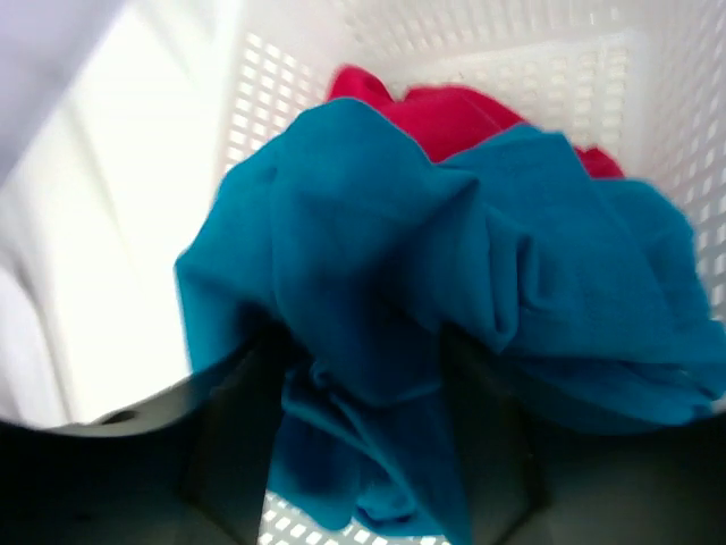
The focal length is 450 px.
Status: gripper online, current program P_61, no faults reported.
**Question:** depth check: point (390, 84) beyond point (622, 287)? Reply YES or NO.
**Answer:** YES

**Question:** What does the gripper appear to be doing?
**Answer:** Handling cloth at a basket.

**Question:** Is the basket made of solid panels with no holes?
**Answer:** No, it has many small holes.

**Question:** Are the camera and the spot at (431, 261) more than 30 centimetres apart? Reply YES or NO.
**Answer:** NO

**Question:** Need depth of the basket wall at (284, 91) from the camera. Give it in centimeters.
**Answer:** ~30 centimetres

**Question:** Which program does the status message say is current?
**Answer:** The current program is P_61.

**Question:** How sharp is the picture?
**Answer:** The picture is rather soft, with the dark gripper parts at the bottom especially blurred.

